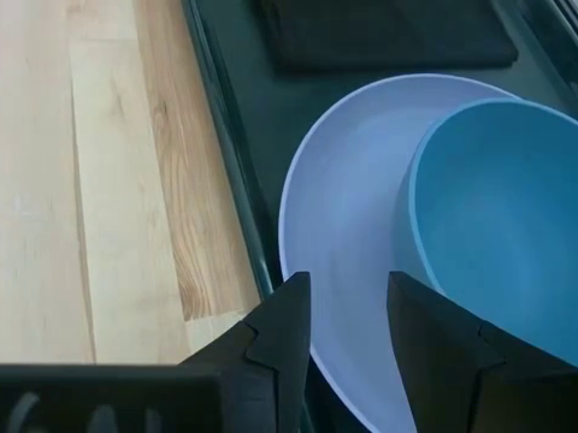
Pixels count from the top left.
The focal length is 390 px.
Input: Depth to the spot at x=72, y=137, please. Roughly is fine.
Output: I'd say 0.25 meters.
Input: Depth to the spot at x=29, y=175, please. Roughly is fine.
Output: I'd say 0.23 meters.
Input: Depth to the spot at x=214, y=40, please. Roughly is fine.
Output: I'd say 0.30 meters.
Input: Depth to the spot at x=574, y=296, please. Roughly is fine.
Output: I'd say 0.23 meters.
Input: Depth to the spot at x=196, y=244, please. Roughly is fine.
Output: I'd say 0.23 meters.
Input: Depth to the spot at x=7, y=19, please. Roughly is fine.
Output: I'd say 0.27 meters.
